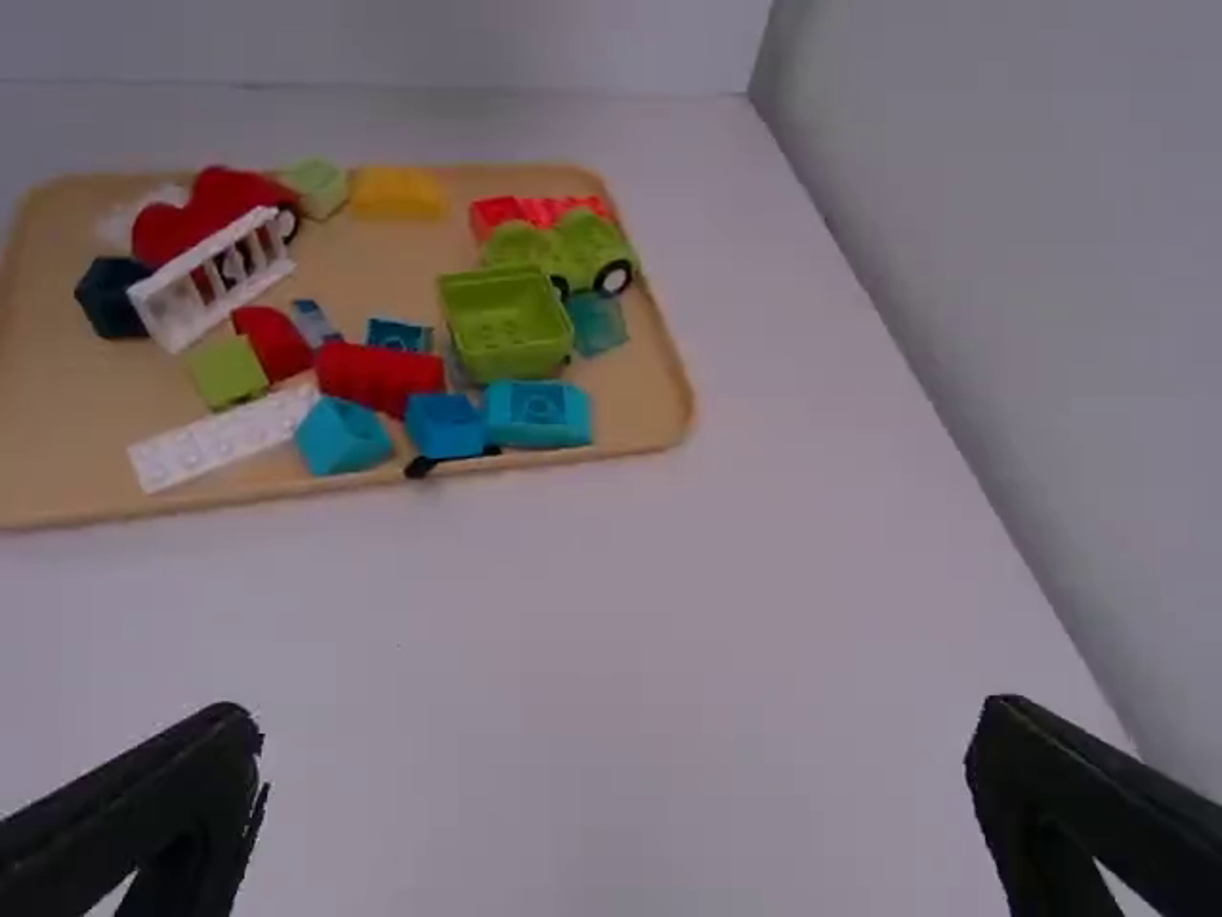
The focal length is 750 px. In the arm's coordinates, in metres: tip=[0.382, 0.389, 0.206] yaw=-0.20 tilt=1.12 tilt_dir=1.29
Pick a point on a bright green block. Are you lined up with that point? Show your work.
Bright green block: at (226, 371)
Spot straight below the gripper: below the picture
Error right in the picture: about -0.175 m
Error up in the picture: about 0.249 m
Picture right, in the arm's axes = (cos(yaw), sin(yaw)) = (cos(-0.20), sin(-0.20)) = (0.980, -0.199)
Picture up, in the arm's axes = (-sin(yaw), cos(yaw)) = (0.199, 0.980)
Move = error right * picture right + error up * picture up = -0.175 * (0.980, -0.199) + 0.249 * (0.199, 0.980) = (-0.122, 0.279) m
New position = tip + move = (0.382, 0.389) + (-0.122, 0.279) = (0.260, 0.668) m
Length of the move = sqrt((-0.122)^2 + 0.279^2) = 0.305 m
Lined up (within 0.02 m)? 0.305 >= 0.02, so no
